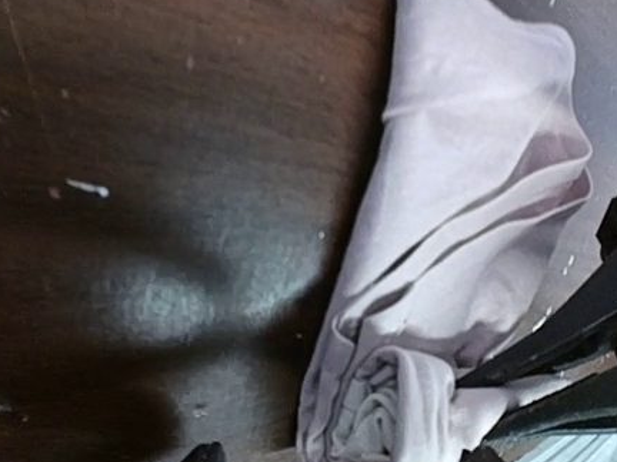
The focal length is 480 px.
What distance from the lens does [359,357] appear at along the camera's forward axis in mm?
118

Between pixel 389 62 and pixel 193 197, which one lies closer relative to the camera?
pixel 193 197

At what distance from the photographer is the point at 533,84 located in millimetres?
128

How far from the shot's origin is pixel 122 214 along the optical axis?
0.085 m

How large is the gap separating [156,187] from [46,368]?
0.137ft

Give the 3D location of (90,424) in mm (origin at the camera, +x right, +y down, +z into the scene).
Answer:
(-46, 41, 89)

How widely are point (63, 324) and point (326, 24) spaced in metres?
0.082

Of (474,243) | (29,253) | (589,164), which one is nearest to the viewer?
(29,253)

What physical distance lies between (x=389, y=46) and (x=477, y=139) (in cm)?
3.5

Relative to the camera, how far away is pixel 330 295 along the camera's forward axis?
0.121 m

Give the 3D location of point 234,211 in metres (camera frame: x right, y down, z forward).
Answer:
(-0.015, -0.004, 0.099)

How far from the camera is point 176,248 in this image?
0.304ft

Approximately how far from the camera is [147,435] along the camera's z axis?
0.322 ft

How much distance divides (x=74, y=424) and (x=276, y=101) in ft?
0.262

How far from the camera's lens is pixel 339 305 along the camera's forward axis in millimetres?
117

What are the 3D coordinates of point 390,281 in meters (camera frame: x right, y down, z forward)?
(0.021, 0.013, 0.121)

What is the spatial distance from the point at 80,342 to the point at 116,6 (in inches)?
2.46

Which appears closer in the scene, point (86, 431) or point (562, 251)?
point (86, 431)

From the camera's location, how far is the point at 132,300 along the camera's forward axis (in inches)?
3.53

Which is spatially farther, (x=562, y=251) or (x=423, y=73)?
(x=562, y=251)

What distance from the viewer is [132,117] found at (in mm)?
81

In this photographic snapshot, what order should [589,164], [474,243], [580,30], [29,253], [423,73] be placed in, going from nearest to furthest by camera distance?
[29,253] < [423,73] < [474,243] < [580,30] < [589,164]

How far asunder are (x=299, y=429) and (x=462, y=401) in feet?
0.146
